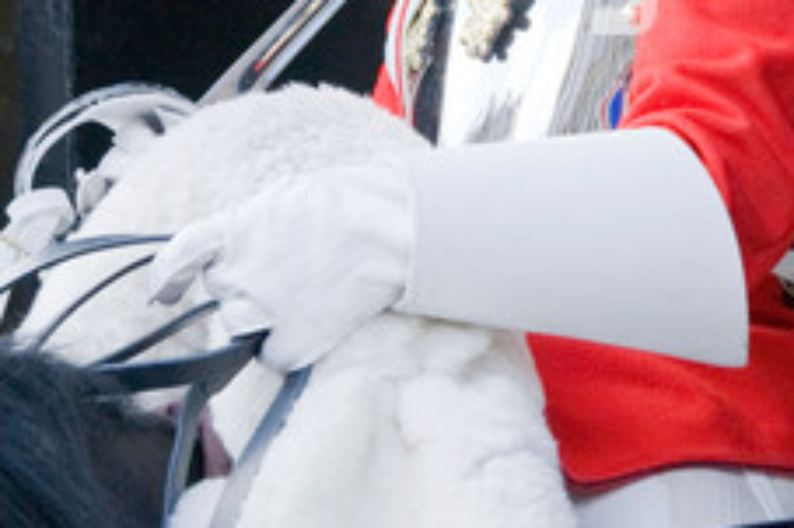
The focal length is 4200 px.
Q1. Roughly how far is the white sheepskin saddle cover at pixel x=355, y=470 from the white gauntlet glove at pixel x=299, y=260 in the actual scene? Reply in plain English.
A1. Close to 0.15 meters.

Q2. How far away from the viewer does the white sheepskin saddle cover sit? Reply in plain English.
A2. I'd estimate 2.84 meters.

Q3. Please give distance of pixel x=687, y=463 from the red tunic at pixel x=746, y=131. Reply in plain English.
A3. About 0.26 meters, straight-line.

